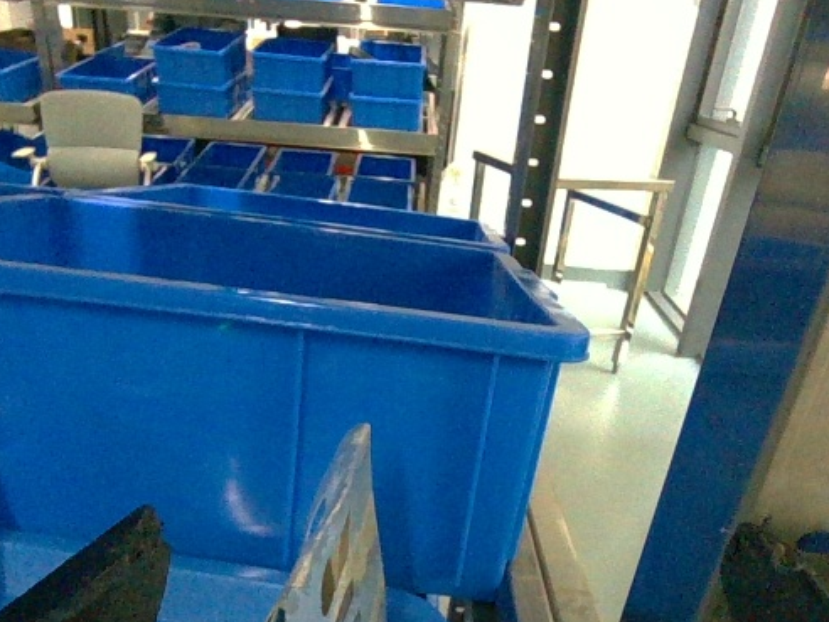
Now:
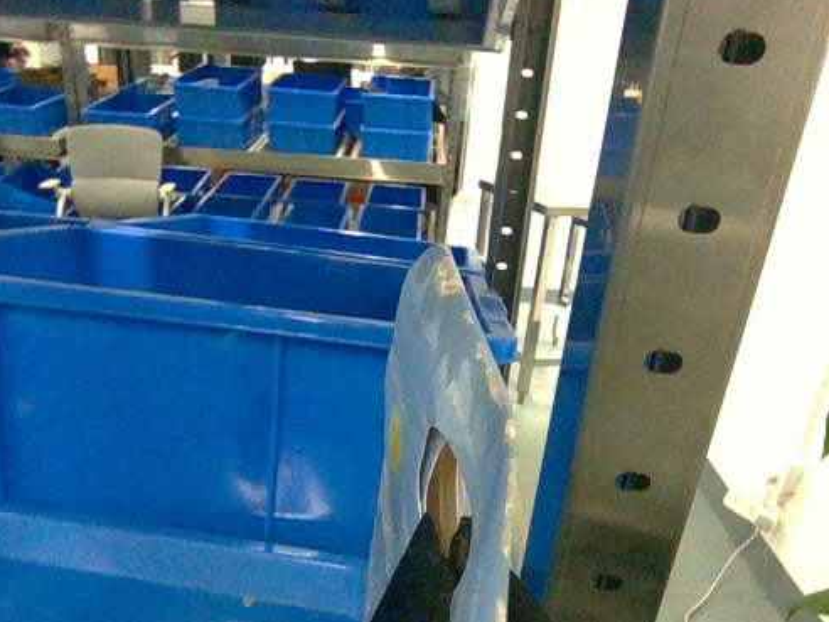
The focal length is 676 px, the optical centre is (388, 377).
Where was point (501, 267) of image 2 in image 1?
[520, 242]
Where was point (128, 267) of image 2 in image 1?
[109, 244]
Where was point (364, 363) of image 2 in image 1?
[404, 360]
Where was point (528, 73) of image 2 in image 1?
[555, 27]
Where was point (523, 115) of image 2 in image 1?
[548, 75]
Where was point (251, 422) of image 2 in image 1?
[264, 430]
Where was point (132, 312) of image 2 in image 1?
[117, 298]
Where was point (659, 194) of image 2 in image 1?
out of view
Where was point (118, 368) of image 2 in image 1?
[101, 365]
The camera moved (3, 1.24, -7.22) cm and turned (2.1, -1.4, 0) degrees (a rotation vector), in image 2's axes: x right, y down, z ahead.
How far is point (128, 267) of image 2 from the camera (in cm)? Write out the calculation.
Match in image 1: (109, 244)
Lens distortion: small
Without the rotation = (109, 244) rotated by (-2.1, 1.4, 0) degrees = (130, 271)
Shift in y = 271 - 267 = 4 px, too small to triangulate
Depth ≈ 76.3 cm
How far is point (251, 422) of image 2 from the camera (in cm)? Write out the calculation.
Match in image 1: (264, 430)
Lens distortion: small
Without the rotation = (264, 430) rotated by (-2.1, 1.4, 0) degrees = (281, 455)
Shift in y = 455 - 422 = 33 px
Pixels from centre = 455 - 377 = 78 px
Depth = (focal length · move down - pixels from centre · move ahead) / shift = (676 · 1.24 - 78 · (-7.22)) / 33 = (838.24 - (-563.16)) / 33 = 1401.4 / 33 = 42.5 cm
